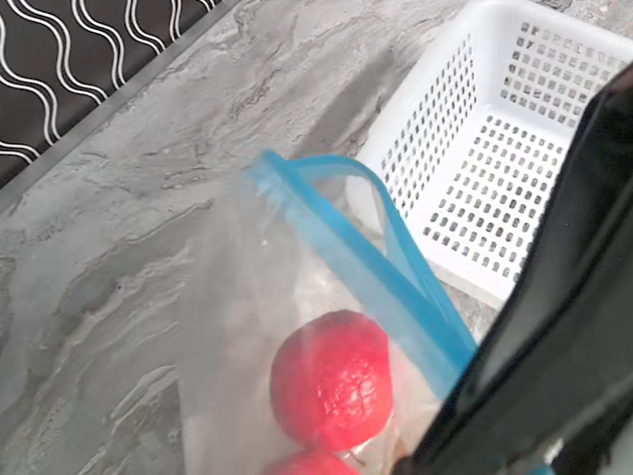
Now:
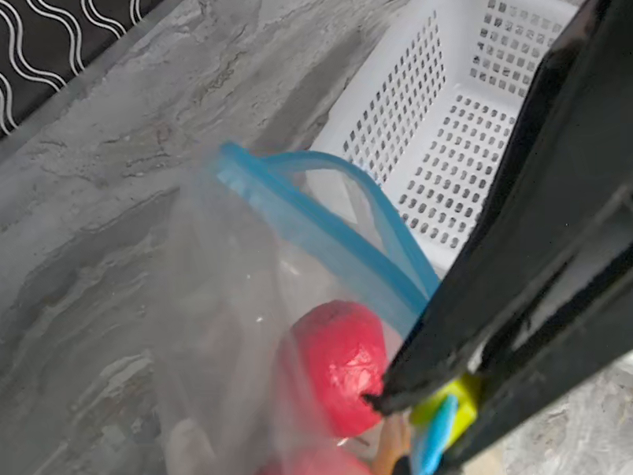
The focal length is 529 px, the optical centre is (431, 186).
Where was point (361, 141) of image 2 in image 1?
[398, 159]
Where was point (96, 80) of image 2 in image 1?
[137, 94]
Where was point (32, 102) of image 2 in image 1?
[75, 115]
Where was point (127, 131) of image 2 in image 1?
[167, 144]
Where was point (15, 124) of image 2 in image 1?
[59, 135]
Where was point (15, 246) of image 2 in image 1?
[58, 254]
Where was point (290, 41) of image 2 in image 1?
[324, 60]
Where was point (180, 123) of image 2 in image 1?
[217, 137]
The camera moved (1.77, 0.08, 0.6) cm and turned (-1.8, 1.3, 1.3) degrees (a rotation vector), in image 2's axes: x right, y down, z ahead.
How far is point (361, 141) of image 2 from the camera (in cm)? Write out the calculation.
In image 1: (398, 159)
Lens distortion: small
Without the rotation = (398, 159) rotated by (1.8, -1.3, -1.3) degrees = (385, 143)
Disparity in x = 385 - 361 = 24 px
Pixels from centre = 385 - 431 = -46 px
Depth = (focal length · move right - pixels from centre · move ahead) / disparity = (529 · 1.77 - (-46) · 0.6) / 24 = (936.33 - (-27.6)) / 24 = 963.93 / 24 = 40.2 cm
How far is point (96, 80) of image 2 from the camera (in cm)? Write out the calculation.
In image 1: (137, 94)
Lens distortion: small, but non-square pixels can throw off triangulation
Depth by eye ≈ 50.9 cm
